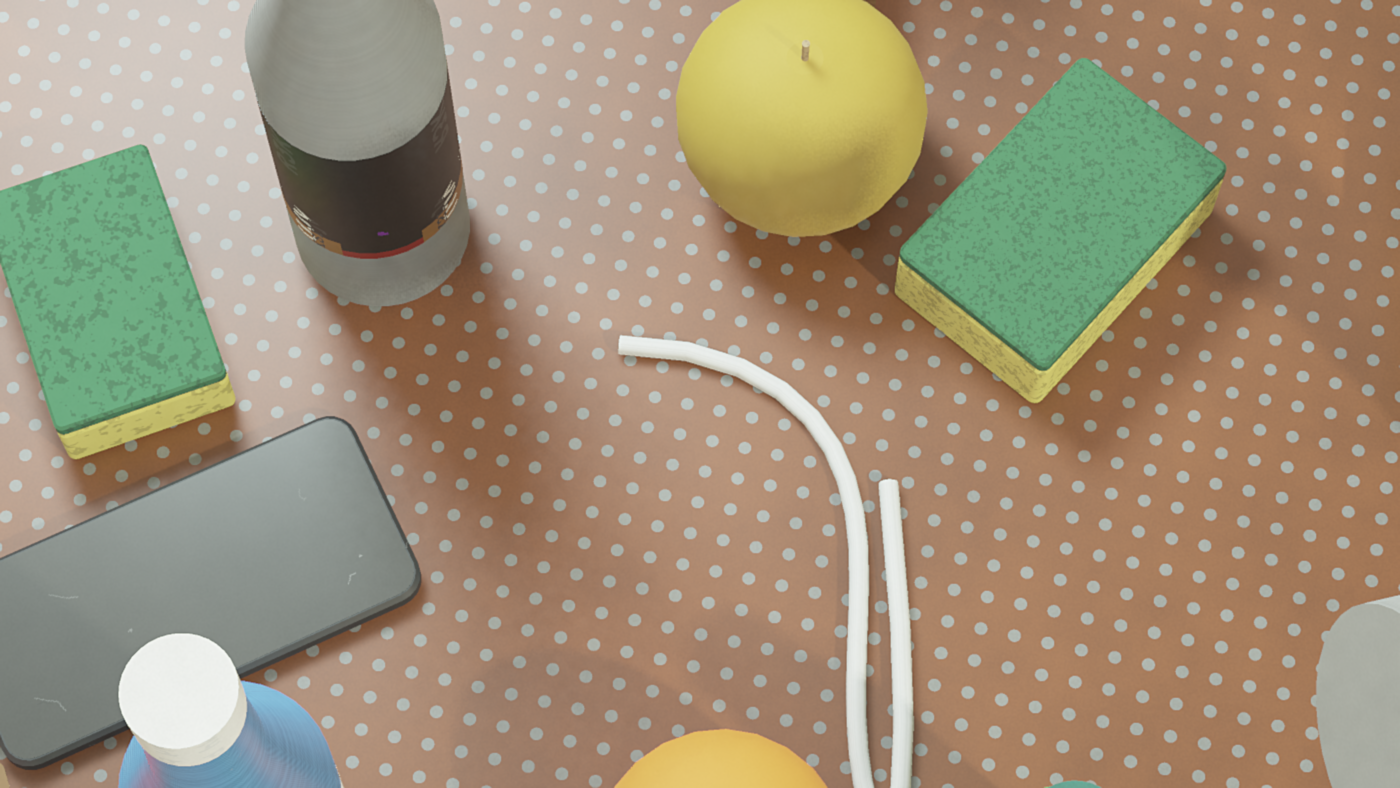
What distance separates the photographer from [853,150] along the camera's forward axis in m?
1.08

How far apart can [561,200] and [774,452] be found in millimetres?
117

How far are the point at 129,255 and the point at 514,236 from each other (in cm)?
13.0

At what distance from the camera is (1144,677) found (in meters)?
1.08

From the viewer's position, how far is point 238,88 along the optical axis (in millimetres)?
1159

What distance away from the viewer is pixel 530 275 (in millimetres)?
1133

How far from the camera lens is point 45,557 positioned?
1.09 m

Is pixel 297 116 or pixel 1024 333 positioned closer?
pixel 297 116

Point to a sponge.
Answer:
(1058,229)

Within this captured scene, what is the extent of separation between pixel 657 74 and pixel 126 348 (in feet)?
0.69

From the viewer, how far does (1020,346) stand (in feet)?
3.56

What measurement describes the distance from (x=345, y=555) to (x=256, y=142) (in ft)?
0.52

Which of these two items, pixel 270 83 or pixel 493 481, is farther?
pixel 493 481

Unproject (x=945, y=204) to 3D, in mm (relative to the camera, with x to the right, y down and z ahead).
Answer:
(81, -63, 1105)

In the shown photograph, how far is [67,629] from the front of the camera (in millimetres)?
1078

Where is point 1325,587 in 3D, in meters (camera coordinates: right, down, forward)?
(0.205, 0.063, 1.094)

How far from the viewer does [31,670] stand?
1073 mm
